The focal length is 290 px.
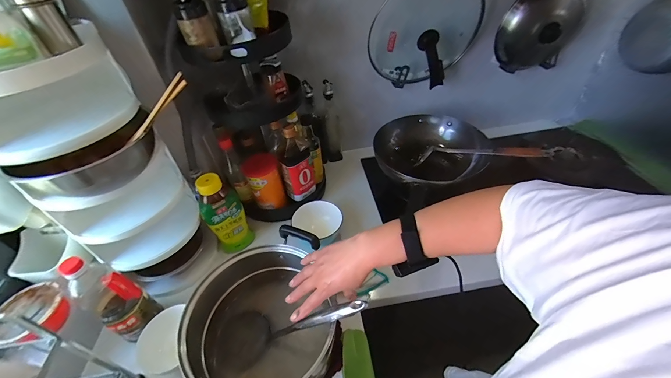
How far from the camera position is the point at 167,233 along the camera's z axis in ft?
2.339

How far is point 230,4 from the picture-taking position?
530 millimetres

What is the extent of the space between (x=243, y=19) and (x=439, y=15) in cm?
51.9

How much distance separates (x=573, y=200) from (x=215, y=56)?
62.6 centimetres

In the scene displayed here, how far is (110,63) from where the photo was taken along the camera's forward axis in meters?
0.491

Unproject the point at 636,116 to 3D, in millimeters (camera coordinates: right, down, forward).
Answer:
(919, -221, 872)

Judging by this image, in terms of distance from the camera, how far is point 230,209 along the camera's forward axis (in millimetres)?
709

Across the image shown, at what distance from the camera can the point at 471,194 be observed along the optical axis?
39.3 centimetres

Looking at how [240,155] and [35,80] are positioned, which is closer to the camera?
[35,80]

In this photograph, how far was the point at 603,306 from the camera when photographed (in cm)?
20.4

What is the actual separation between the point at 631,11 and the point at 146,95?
4.346 ft

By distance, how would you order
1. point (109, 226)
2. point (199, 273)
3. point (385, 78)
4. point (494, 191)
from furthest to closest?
point (385, 78) → point (199, 273) → point (109, 226) → point (494, 191)

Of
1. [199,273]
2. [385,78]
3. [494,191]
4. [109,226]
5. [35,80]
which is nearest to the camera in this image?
[494,191]

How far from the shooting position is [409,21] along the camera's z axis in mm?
819

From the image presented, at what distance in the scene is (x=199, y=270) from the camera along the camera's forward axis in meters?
0.762

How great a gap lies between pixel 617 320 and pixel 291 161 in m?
0.657

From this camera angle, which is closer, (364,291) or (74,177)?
(74,177)

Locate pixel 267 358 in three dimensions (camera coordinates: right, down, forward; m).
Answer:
(-0.137, 0.342, 0.578)

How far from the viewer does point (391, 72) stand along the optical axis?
34.85 inches

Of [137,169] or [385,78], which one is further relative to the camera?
[385,78]

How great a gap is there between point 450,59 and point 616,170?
1.895 ft

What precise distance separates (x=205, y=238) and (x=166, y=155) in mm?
254

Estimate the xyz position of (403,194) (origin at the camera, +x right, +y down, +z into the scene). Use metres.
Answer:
(0.195, 0.015, 0.817)
